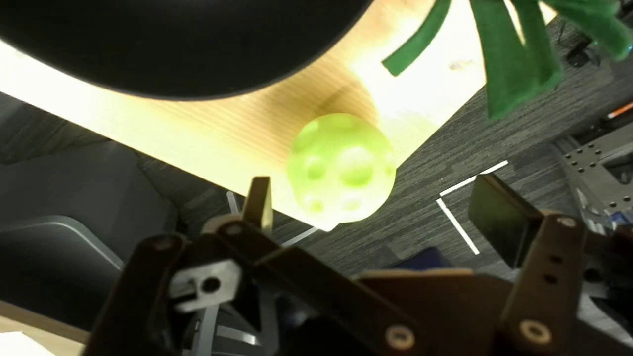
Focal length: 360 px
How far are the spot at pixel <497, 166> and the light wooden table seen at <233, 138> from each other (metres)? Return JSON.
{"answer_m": 1.36}
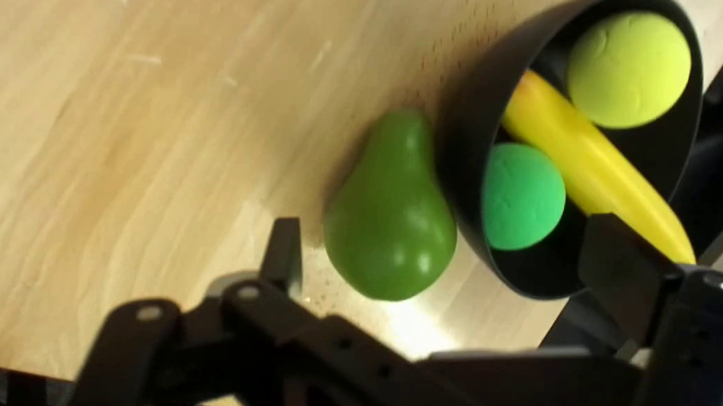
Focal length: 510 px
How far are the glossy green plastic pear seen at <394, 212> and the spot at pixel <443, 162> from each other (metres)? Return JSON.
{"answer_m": 0.05}
